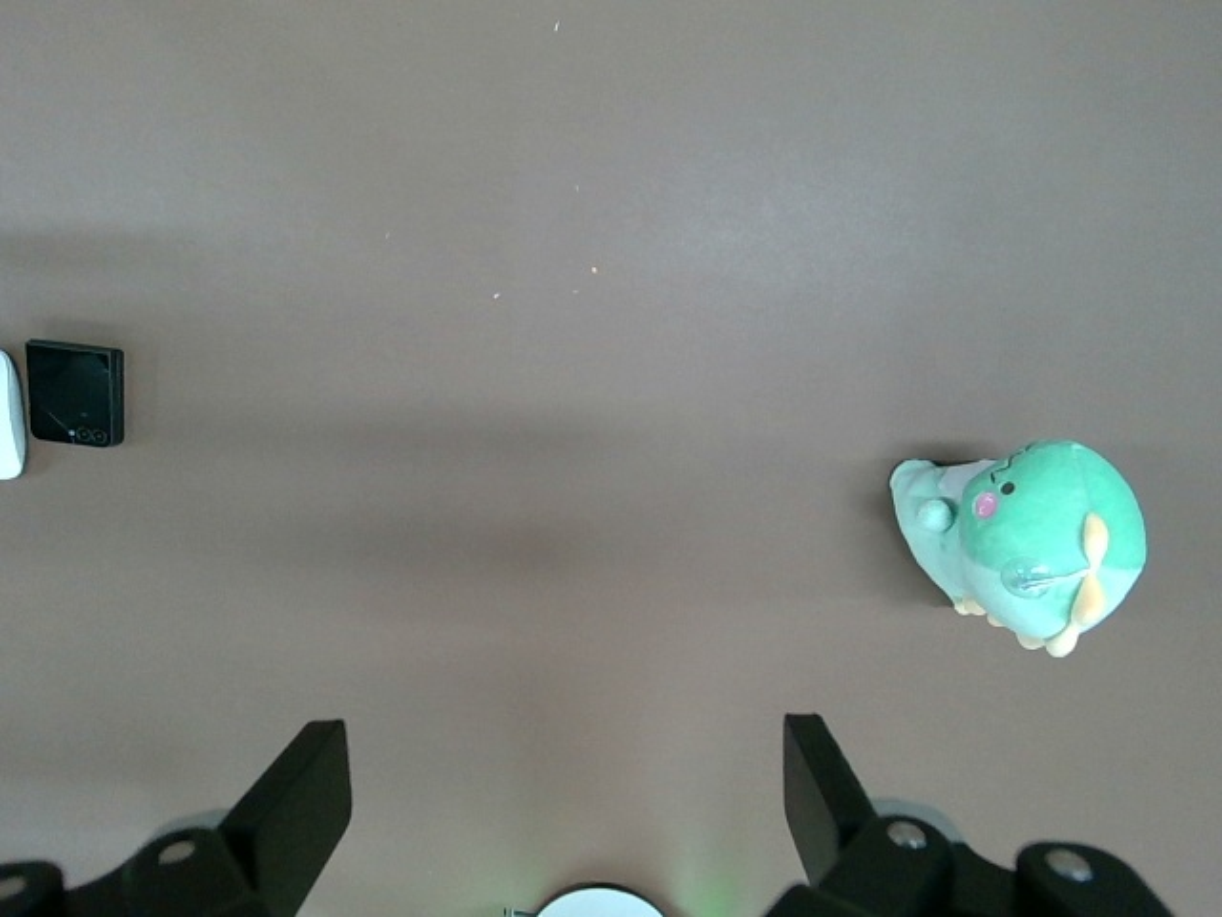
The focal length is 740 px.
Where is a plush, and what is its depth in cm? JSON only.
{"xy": [1028, 535], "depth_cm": 43.8}
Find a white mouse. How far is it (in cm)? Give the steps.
Pixel: (10, 400)
Edge pixels: (13, 365), (13, 478)
Size in pixels = 478 - 365 = 113 px
Real size ≈ 9.6 cm
Depth = focal length × real size / size in pixels = 740 × 9.6 / 113 = 62.9 cm
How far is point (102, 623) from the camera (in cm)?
66.6
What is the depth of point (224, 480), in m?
0.633
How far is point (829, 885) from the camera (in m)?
0.092
